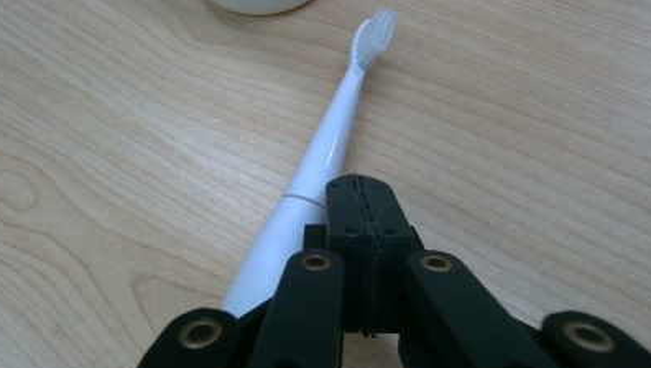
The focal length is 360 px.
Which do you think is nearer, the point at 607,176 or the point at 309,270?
the point at 309,270

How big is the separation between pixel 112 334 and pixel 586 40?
0.206 metres

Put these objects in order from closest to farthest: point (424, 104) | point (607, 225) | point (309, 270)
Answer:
point (309, 270)
point (607, 225)
point (424, 104)

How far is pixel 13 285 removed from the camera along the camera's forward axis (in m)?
0.120

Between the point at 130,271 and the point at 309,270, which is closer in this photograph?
the point at 309,270

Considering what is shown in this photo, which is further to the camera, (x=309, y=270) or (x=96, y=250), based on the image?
(x=96, y=250)

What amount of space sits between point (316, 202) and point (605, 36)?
143 millimetres

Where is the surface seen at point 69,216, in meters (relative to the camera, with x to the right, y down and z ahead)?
(-0.093, 0.012, 0.129)

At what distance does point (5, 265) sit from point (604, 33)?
244mm

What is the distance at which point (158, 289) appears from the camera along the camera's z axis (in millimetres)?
115

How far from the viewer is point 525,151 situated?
0.126 metres

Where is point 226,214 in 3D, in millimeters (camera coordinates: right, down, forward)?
(-35, 11, 125)

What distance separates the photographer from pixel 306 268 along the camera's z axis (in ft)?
0.222

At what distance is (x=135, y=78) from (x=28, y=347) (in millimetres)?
107

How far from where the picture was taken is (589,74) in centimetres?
13.8

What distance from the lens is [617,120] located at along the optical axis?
0.129 m

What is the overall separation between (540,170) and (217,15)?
152mm

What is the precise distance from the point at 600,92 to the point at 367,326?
0.129 m

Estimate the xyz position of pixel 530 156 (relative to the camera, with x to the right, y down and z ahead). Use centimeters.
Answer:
(7.2, -1.0, 12.5)

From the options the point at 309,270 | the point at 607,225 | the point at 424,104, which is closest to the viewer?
the point at 309,270

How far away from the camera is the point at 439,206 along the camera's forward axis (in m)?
0.120

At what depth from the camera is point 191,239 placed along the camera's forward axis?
4.80 inches

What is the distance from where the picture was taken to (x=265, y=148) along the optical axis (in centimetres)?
13.5
